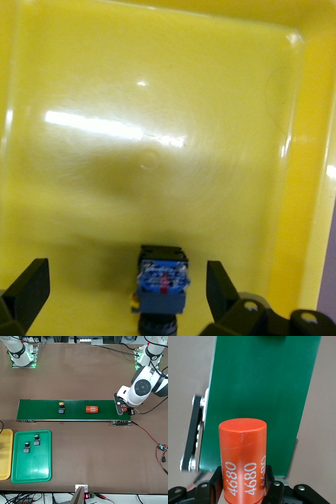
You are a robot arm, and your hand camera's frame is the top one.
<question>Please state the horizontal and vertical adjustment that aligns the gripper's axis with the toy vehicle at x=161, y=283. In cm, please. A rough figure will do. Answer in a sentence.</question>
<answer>In its own frame, the gripper should go toward the toy vehicle at x=161, y=283 by 2 centimetres right and 2 centimetres down.</answer>
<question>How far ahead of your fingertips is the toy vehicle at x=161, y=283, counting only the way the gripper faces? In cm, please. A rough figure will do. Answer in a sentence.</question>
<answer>Along where the gripper points, the separation between its tips and the toy vehicle at x=161, y=283 is 2 centimetres.</answer>
